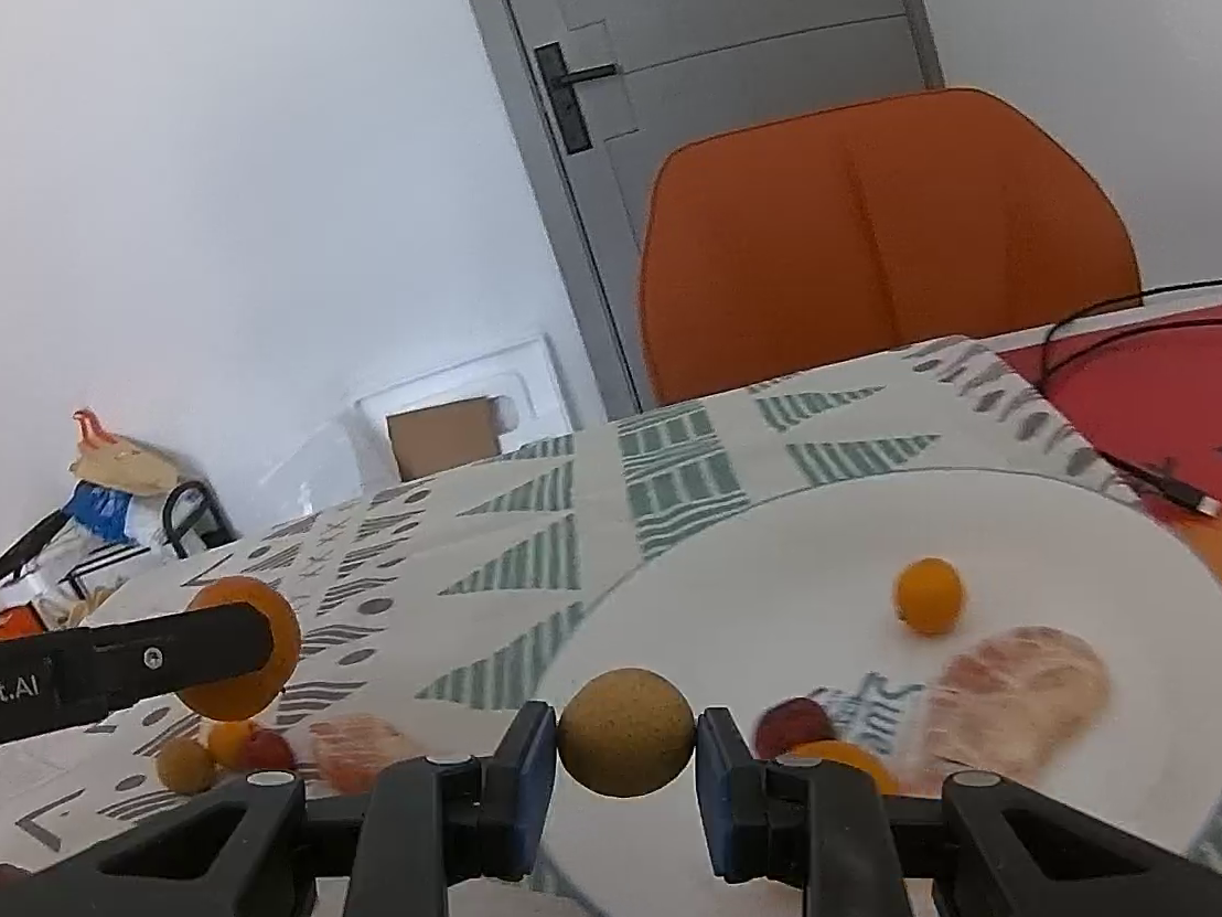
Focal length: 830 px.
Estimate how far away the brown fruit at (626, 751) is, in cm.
13.6
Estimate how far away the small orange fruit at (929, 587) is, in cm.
26.6
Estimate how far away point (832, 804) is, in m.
0.085
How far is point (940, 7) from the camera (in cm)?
129.9
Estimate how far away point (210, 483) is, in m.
1.855
